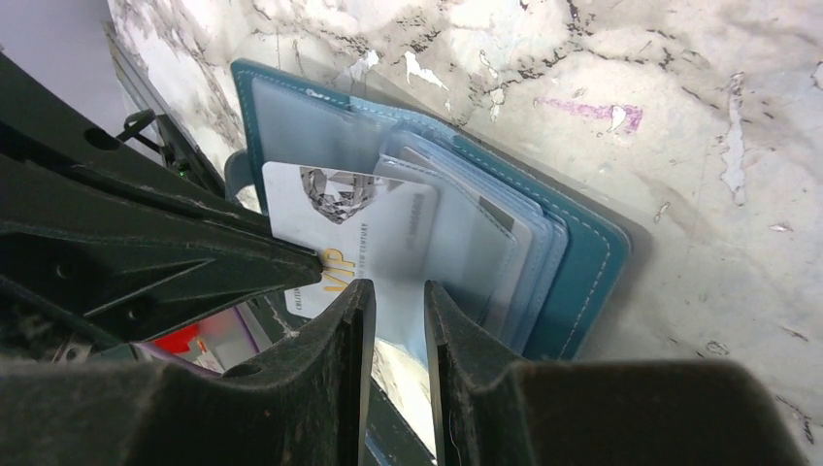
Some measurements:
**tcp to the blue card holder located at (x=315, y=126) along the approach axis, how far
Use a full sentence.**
The fingertips would draw even with the blue card holder located at (x=315, y=126) after a forward move of 56 millimeters.

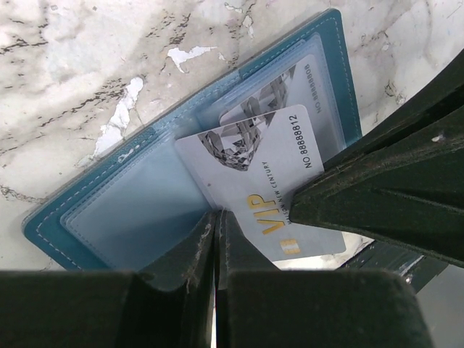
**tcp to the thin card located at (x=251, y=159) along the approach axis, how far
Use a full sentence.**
The fingertips would draw even with the thin card located at (x=251, y=159) after a forward move of 7 millimeters.

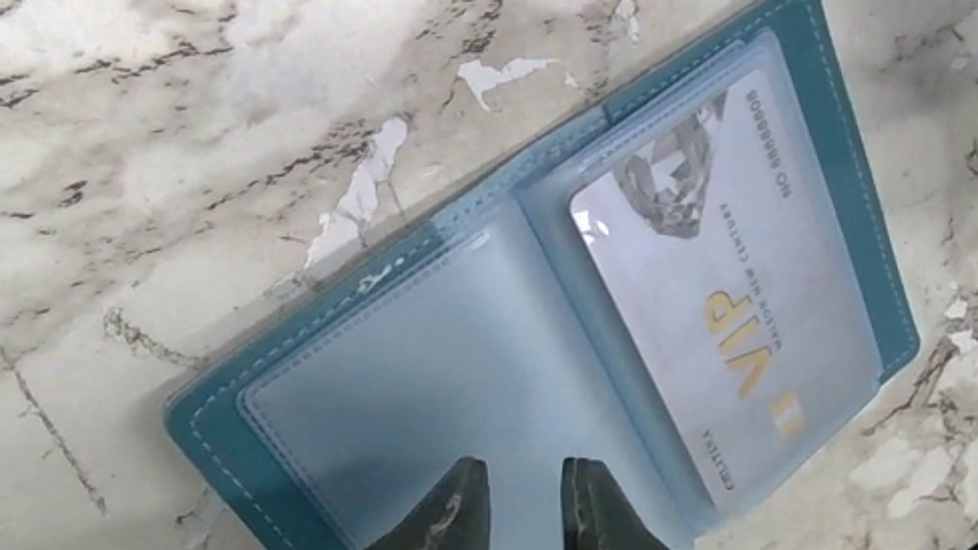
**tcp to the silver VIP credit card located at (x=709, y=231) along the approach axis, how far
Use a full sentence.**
The fingertips would draw even with the silver VIP credit card located at (x=709, y=231) after a forward move of 57 millimeters.

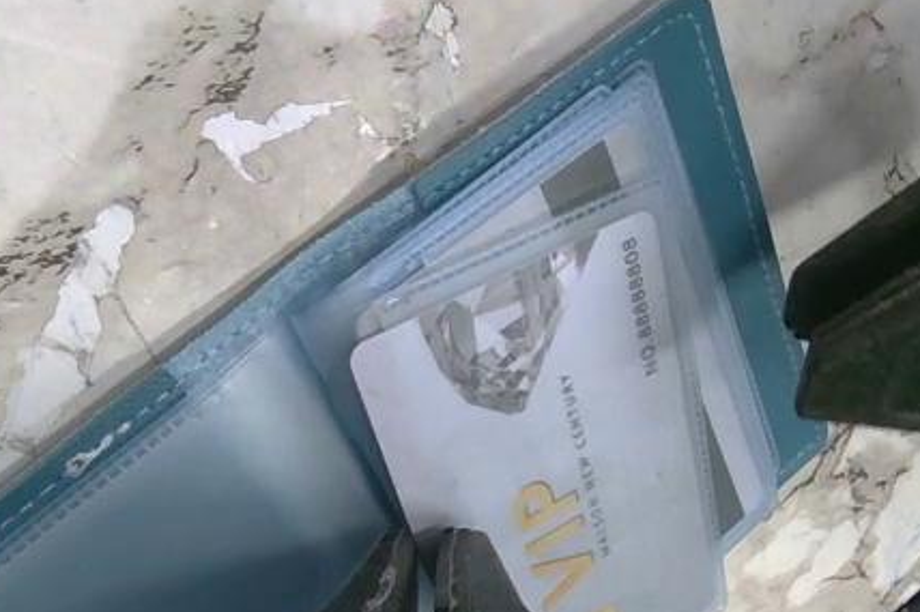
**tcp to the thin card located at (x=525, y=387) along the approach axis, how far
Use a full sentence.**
The fingertips would draw even with the thin card located at (x=525, y=387) after a forward move of 19 millimeters.

